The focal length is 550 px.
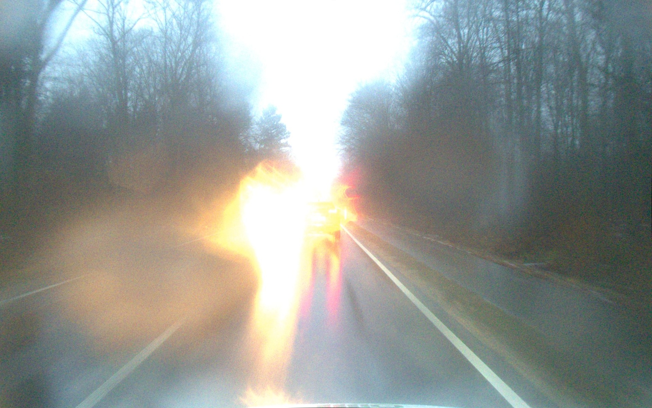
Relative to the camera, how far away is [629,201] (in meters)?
16.4

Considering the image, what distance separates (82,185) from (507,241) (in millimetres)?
22694

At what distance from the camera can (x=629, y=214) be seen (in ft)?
54.2

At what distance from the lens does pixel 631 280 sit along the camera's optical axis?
47.9ft

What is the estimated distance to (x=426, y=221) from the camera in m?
42.2

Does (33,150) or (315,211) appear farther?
(33,150)

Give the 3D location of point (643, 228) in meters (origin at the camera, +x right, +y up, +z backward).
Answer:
(11.18, -0.94, -19.62)

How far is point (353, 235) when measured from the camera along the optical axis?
69.1 feet

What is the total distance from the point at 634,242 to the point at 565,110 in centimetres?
547

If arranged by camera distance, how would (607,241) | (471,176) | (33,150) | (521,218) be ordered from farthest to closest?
1. (471,176)
2. (33,150)
3. (521,218)
4. (607,241)

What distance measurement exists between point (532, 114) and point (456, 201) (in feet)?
46.9

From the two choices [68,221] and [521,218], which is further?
[68,221]

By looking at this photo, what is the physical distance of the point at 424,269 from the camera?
1334 centimetres

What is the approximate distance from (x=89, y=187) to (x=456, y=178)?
2741cm

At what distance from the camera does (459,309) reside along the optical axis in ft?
26.8

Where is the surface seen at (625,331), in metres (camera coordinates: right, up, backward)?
(3.80, -1.60, -7.08)

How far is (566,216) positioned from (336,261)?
9.25 metres

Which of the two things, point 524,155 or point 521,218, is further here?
point 524,155

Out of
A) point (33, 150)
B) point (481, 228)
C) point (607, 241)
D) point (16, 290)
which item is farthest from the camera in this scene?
point (481, 228)

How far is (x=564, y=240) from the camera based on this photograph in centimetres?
1813

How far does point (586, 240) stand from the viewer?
58.0 feet

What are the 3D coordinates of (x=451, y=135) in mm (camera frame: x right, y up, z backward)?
(9814, 5068, -44894)

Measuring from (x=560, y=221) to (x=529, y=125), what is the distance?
1304 cm
